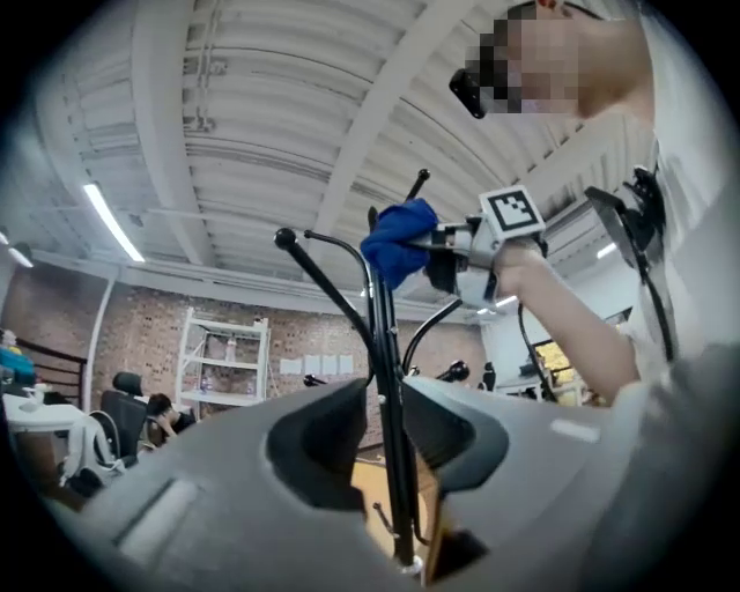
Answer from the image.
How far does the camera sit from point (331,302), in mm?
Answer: 2823mm
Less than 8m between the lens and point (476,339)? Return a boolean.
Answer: True
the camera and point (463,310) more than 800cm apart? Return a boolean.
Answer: False
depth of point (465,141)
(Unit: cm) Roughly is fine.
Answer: 105cm
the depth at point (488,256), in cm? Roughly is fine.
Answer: 19cm
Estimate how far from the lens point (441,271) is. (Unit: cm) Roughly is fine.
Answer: 25cm
